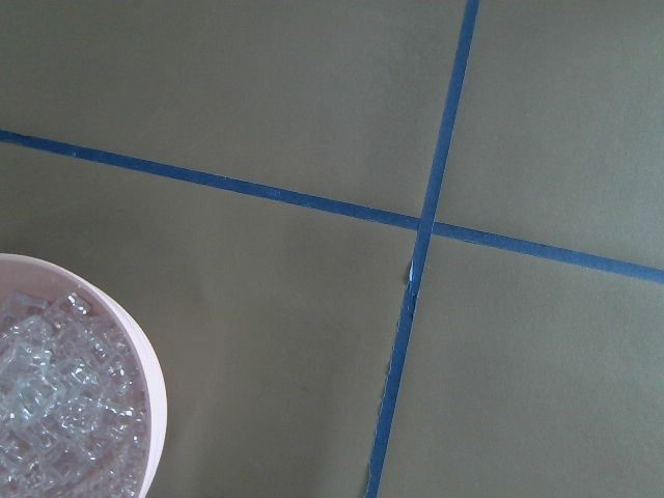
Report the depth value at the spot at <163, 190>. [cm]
38.3 cm.
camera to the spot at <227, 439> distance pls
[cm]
35.2 cm.
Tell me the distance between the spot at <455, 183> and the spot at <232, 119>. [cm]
18.6 cm.
